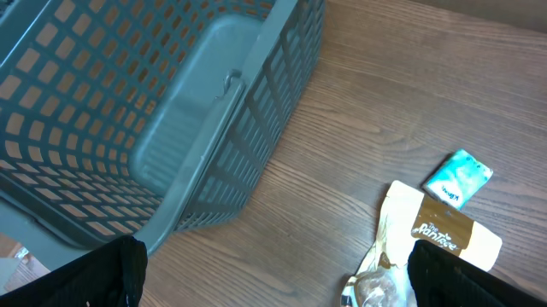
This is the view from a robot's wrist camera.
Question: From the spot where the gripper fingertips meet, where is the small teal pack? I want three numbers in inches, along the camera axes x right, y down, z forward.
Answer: (10.2, -0.2, 11.1)

